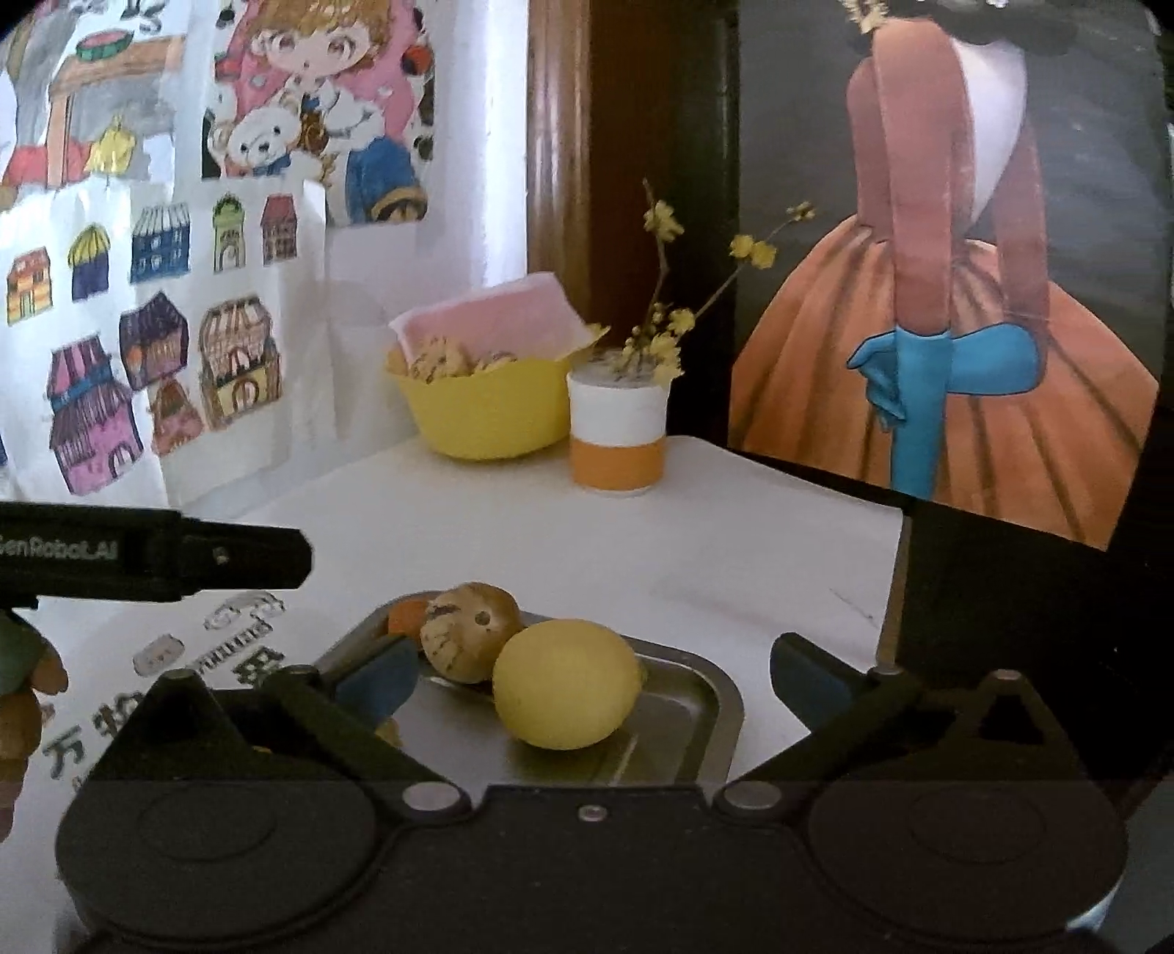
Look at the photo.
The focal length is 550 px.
How distant is the yellow plastic bowl at pixel (503, 412) from the yellow lemon at pixel (569, 680) (cm)? Number only. Answer: 29.0
Range to the tray at pixel (679, 737) (cm)? Number only. Answer: 22.5
Width across the yellow lemon at pixel (569, 680), please. Use cm. Number only. Answer: 6.0
Work out which of the yellow lemon at pixel (569, 680) and the yellow plastic bowl at pixel (503, 412) is closer to the camera. Answer: yellow lemon
